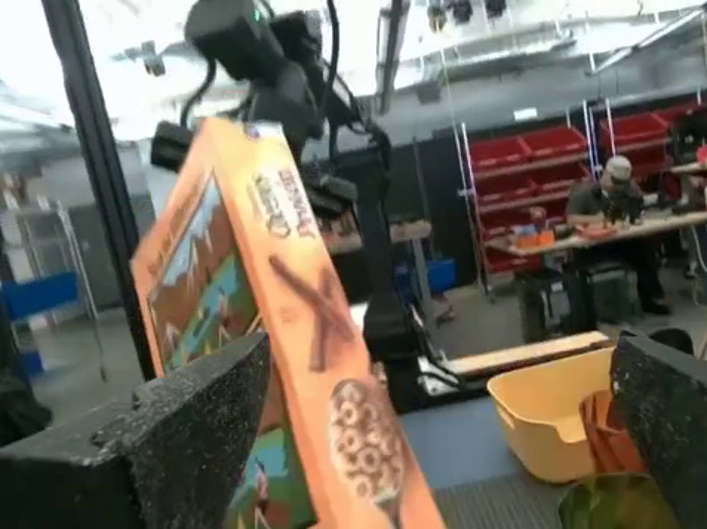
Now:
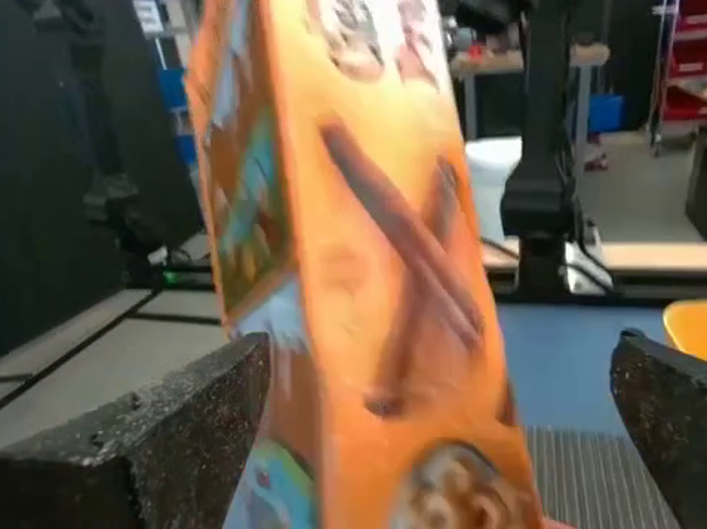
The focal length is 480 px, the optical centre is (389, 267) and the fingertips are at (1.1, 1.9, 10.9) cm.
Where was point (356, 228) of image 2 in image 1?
[291, 299]
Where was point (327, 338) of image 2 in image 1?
[289, 351]
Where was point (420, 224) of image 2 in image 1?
[321, 295]
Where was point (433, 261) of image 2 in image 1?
[330, 312]
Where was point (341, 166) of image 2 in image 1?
[280, 273]
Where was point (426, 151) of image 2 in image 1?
[317, 266]
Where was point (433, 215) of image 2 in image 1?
[326, 290]
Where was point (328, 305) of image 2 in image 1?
[284, 330]
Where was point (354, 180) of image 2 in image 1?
[287, 278]
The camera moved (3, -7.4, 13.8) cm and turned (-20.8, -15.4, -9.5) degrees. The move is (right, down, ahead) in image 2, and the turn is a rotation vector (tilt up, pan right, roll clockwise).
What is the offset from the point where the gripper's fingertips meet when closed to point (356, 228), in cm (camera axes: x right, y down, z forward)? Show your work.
Match in image 1: (291, 299)
Lens distortion: small
Without the rotation = (291, 299) rotated by (20.8, 15.4, 9.5) degrees = (432, 115)
Shift in y = 115 - 228 = -113 px
Pixels from centre = 115 - 267 = -152 px
Depth = (focal length * move down - pixels from centre * move ahead) / shift = (480 * (-7.4) - (-152) * 13.8) / (-113) = (-3552 - (-2097.6)) / (-113) = -1454.4 / (-113) = 12.9 cm
Right of the camera = (x - centre x) * depth / focal length = (356 - 389) * 12.9 / 480 = -0.9 cm
Down from the camera = (y - centre y) * depth / focal length = (228 - 267) * 12.9 / 480 = -1.0 cm
From the fingertips = (right, down, depth) - fingertips = (-0.9, -1.0, 12.9) - (1.1, 1.9, 10.9) = (-2.0, -2.9, 2.0) cm
Would the fingertips close on that exact spot? no
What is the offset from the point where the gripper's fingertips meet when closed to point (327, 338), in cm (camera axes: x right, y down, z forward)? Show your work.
Match in image 1: (289, 351)
Lens distortion: small
Without the rotation = (289, 351) rotated by (20.8, 15.4, 9.5) degrees = (422, 168)
Shift in y = 168 - 338 = -170 px
Pixels from centre = 168 - 267 = -99 px
Depth = (focal length * move down - pixels from centre * move ahead) / shift = (480 * (-7.4) - (-99) * 13.8) / (-170) = (-3552 - (-1366.2)) / (-170) = -2185.8 / (-170) = 12.9 cm
Right of the camera = (x - centre x) * depth / focal length = (327 - 389) * 12.9 / 480 = -1.7 cm
Down from the camera = (y - centre y) * depth / focal length = (338 - 267) * 12.9 / 480 = 1.9 cm
From the fingertips = (right, down, depth) - fingertips = (-1.7, 1.9, 12.9) - (1.1, 1.9, 10.9) = (-2.8, 0.0, 2.0) cm
Would the fingertips close on that exact spot? no
